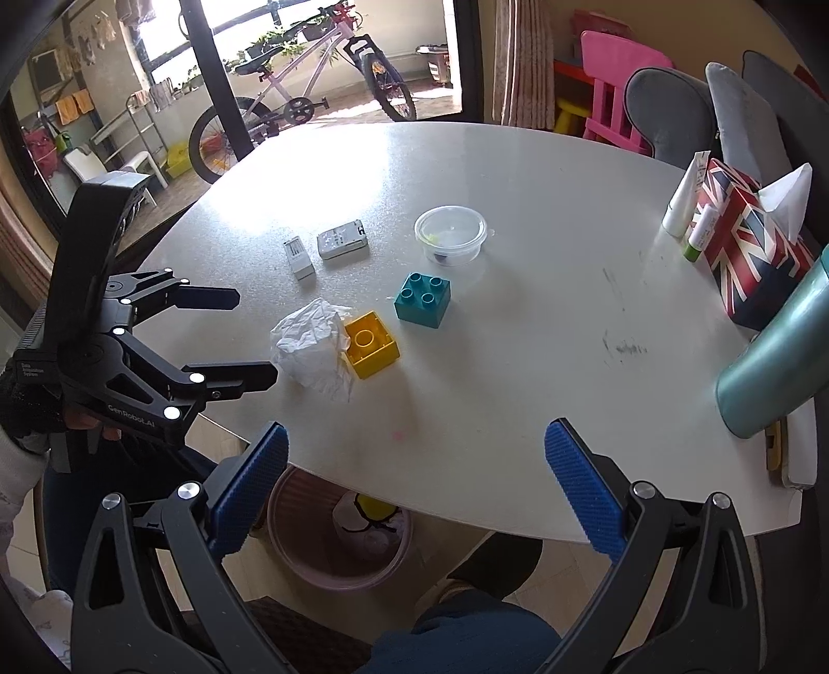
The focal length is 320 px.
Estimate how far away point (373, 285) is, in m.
0.260
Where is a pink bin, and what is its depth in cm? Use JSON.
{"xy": [300, 506], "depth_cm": 45.3}
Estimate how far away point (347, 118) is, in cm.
173.2
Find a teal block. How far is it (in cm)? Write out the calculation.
Location: (424, 296)
Opposite edges: (416, 323), (428, 276)
Size in pixels = √((428 − 416)² + (323 − 276)²) = 49 px
Physical size ≈ 3.6 cm
Distance = focal length × physical size ÷ size in pixels = 320 × 3.6 ÷ 49 = 23.5 cm
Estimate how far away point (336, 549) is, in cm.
49.2
